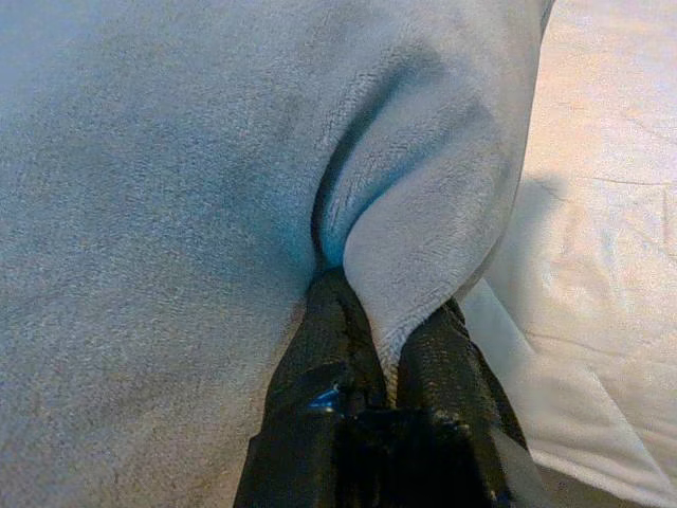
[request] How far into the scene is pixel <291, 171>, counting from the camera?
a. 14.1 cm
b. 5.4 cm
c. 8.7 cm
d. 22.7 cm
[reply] c
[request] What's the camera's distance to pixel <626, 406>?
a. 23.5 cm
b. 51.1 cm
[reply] a
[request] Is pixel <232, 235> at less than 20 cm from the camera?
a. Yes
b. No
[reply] a
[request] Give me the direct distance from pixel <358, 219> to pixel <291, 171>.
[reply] 1.7 cm
